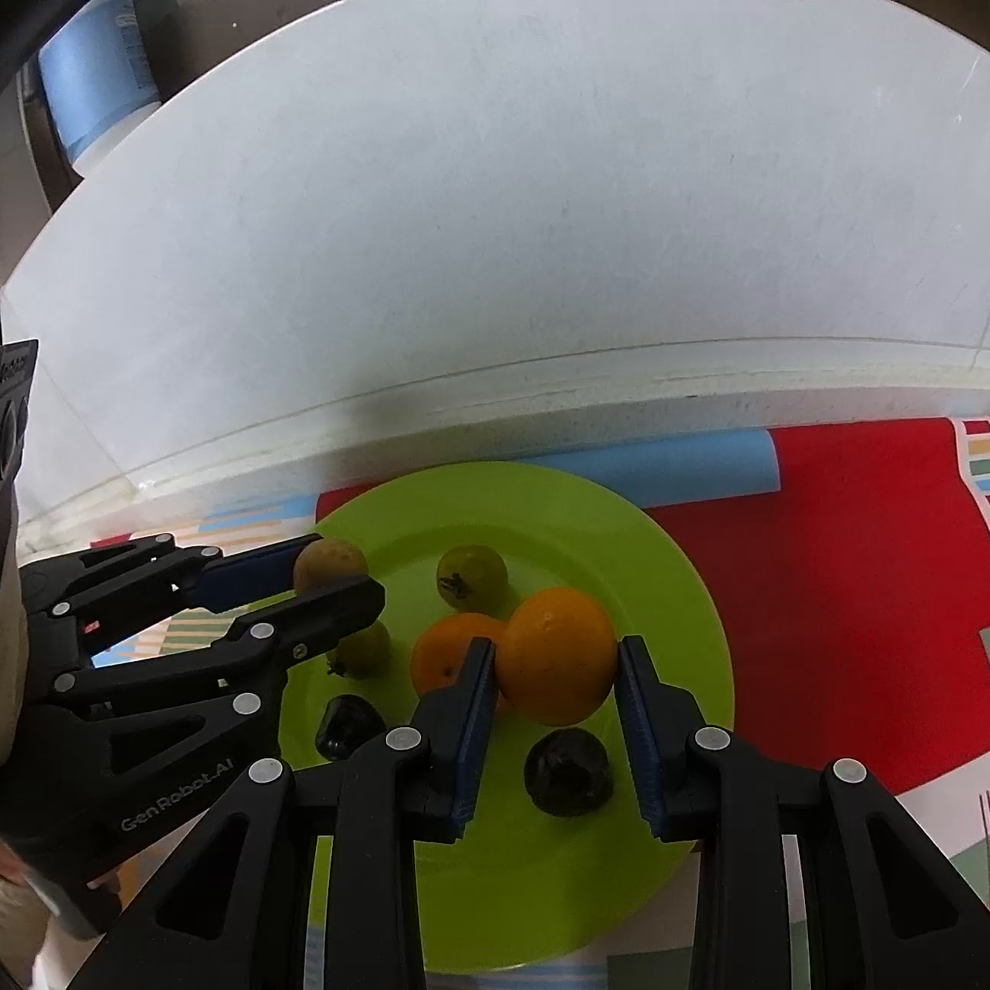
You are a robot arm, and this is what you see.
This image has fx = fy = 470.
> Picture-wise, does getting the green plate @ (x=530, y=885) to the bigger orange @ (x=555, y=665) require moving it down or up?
up
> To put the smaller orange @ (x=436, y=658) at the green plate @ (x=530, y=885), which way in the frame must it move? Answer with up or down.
down
